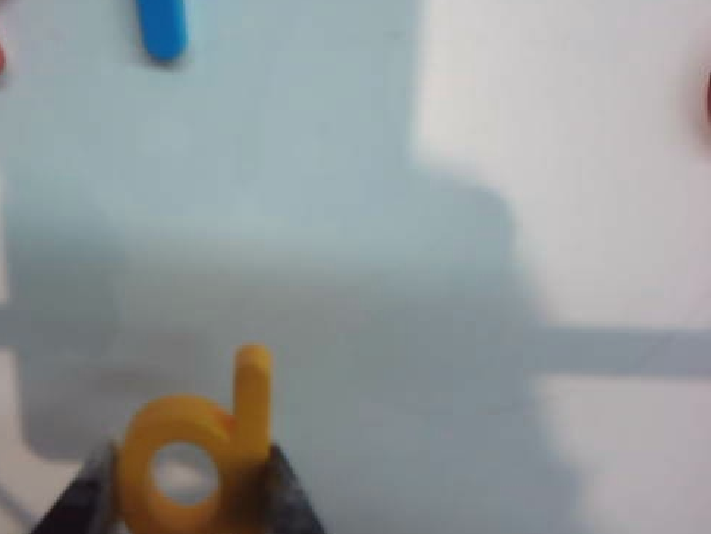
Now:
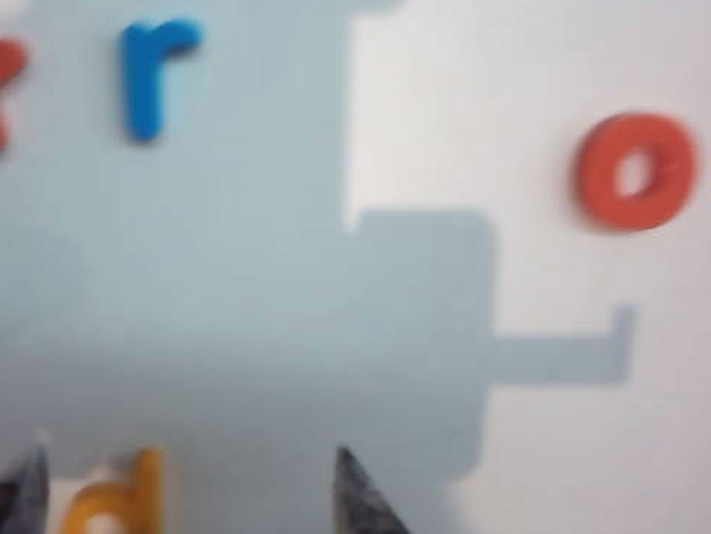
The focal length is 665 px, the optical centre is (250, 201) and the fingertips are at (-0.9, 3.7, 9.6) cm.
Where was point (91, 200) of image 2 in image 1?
[105, 134]
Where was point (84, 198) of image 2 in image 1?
[96, 132]
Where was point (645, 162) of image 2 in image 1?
out of view
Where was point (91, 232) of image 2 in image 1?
[107, 171]
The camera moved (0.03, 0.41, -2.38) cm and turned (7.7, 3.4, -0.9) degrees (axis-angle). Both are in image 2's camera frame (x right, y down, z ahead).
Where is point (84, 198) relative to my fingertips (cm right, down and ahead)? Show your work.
Same point in image 1: (96, 132)
Lens distortion: small
With the camera's turn undone = (96, 132) rotated by (-7.7, -3.4, 0.9) degrees = (55, 219)
Parallax in x = 55 - 84 = -29 px
Pixels from centre = 55 - 250 = -195 px
Depth = (focal length × move right - pixels from centre × move ahead) / parallax = (665 × 0.03 - (-195) × (-2.38)) / (-29) = (19.95 - 464.1) / (-29) = -444.15 / (-29) = 15.3 cm
Right of the camera = (x - centre x) × depth / focal length = (84 - 250) × 15.3 / 665 = -3.8 cm
Down from the camera = (y - centre y) × depth / focal length = (198 - 201) × 15.3 / 665 = -0.1 cm
Offset = (right, down, depth) - fingertips = (-3.8, -0.1, 15.3) - (-0.9, 3.7, 9.6) = (-2.9, -3.8, 5.7) cm
Is that point where the fingertips would close? no
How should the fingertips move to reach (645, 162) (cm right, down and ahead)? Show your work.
Same point in image 1: out of view, so can't triangulate
Estimated depth ≈ 14.3 cm
Right of the camera = (x - centre x) × depth / focal length = (645 - 250) × 14.3 / 665 = 8.5 cm
Down from the camera = (y - centre y) × depth / focal length = (162 - 201) × 14.3 / 665 = -0.8 cm
Offset = (right, down, depth) - fingertips = (8.5, -0.8, 14.3) - (-0.9, 3.7, 9.6) = (9.4, -4.5, 4.7) cm
Is that point where the fingertips would close? no
